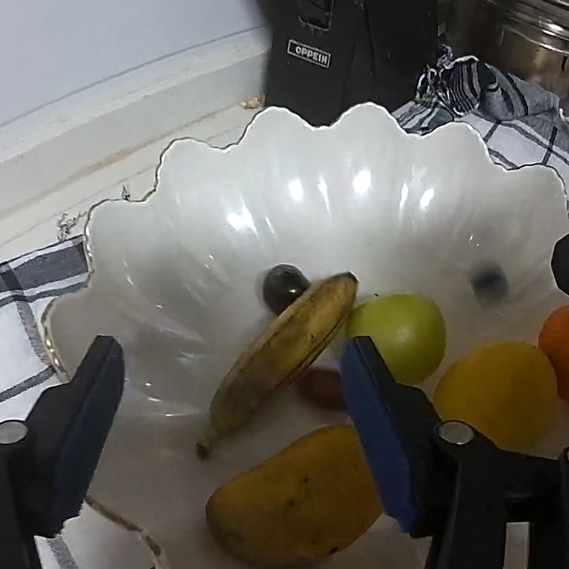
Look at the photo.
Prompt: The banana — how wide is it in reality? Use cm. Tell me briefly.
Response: The true width of the banana is 2.7 cm.

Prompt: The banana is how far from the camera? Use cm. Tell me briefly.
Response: The camera is separated from the banana by 19.5 cm.

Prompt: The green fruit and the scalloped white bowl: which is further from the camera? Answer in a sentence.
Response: Given the green fruit and the scalloped white bowl, the farther one from the lens is the scalloped white bowl.

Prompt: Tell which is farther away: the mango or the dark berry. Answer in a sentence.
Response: Checking the mango against the dark berry, the farther from the camera turns out to be the dark berry.

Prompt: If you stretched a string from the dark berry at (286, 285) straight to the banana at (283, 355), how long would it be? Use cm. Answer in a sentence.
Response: Going straight from the dark berry to the banana covers 5.0 cm.

